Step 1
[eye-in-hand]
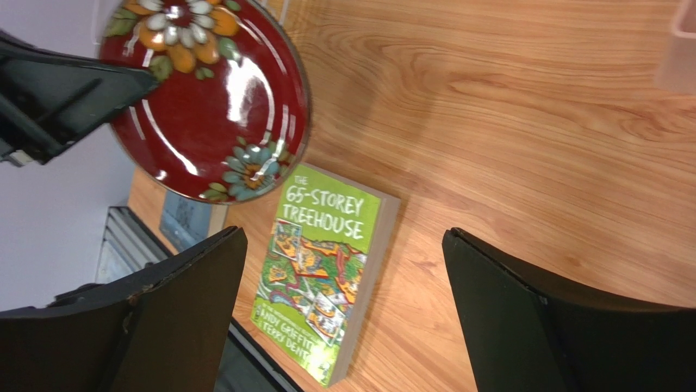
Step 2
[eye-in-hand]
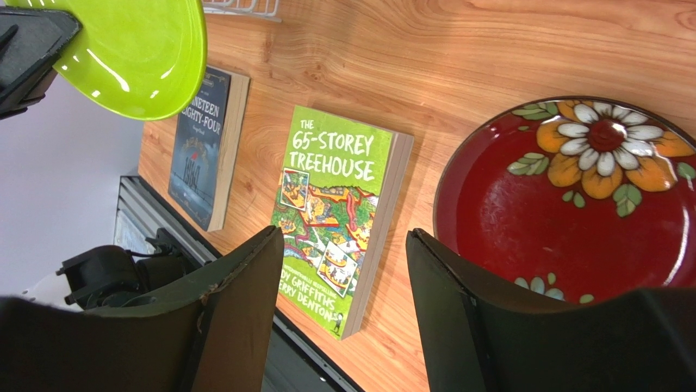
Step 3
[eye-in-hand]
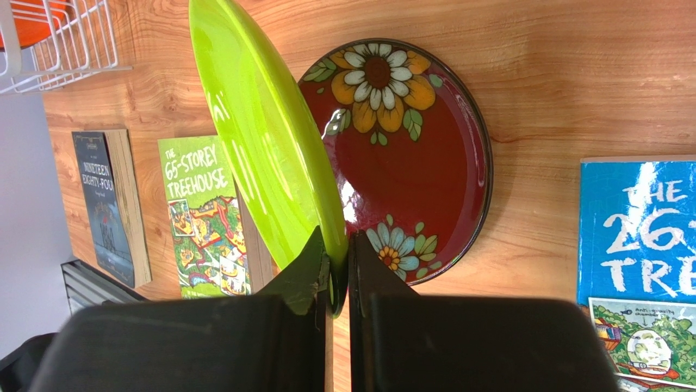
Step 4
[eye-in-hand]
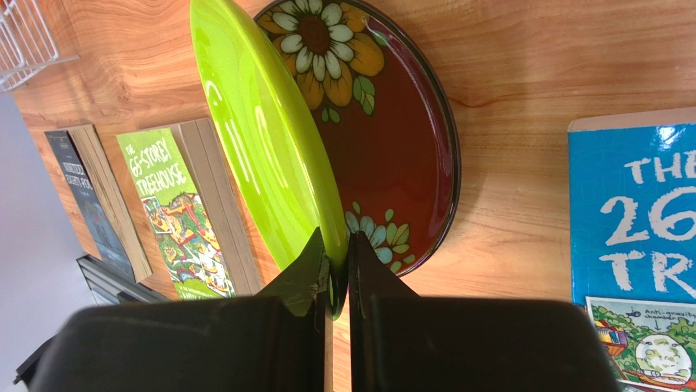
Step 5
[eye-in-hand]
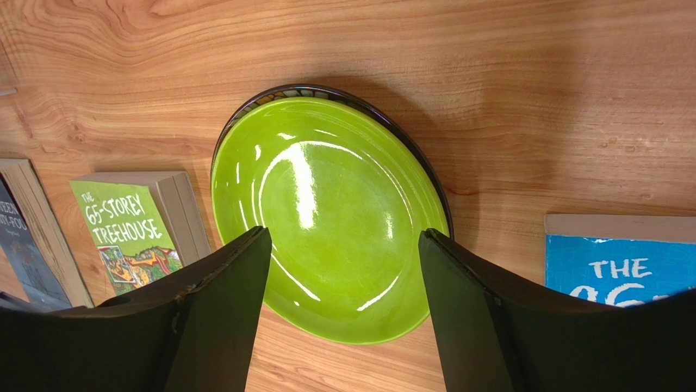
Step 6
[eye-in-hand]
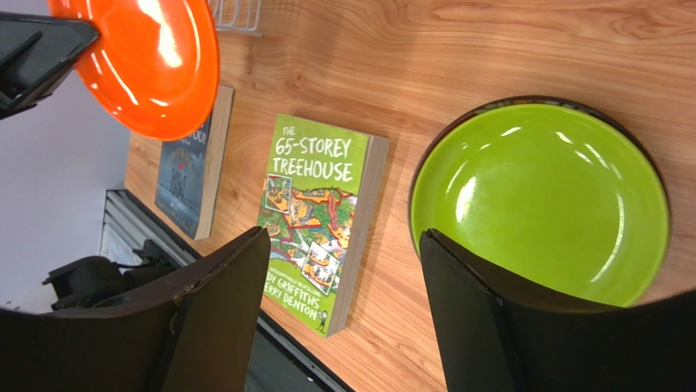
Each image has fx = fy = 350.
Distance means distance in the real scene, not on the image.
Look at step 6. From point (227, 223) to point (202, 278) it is 40.4 centimetres.
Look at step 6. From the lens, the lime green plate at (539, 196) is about 23.5 centimetres away.
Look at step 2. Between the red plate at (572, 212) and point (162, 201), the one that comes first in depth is the red plate at (572, 212).
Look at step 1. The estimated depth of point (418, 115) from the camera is 31.7 centimetres.
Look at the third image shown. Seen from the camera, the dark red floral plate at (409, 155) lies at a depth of 21.6 centimetres.
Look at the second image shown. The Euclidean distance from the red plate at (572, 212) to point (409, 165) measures 12.5 centimetres.
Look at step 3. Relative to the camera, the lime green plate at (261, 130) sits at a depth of 18.1 centimetres.
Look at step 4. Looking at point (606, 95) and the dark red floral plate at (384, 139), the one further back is the dark red floral plate at (384, 139).
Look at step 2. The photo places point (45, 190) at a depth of 65.9 centimetres.
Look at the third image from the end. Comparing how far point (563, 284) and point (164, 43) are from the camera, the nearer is point (563, 284).
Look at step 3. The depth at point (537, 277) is 19.7 centimetres.
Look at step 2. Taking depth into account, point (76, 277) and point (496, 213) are 49.4 centimetres apart.
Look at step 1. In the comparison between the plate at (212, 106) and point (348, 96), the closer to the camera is the plate at (212, 106).
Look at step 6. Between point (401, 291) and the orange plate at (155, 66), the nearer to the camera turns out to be the orange plate at (155, 66).
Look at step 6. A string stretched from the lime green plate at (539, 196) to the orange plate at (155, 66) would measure 29.1 centimetres.
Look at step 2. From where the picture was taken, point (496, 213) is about 25.0 centimetres away.
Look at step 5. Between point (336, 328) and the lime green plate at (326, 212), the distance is 7.4 centimetres.
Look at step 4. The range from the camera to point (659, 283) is 11.7 centimetres.
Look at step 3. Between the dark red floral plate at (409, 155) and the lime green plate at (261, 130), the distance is 9.0 centimetres.
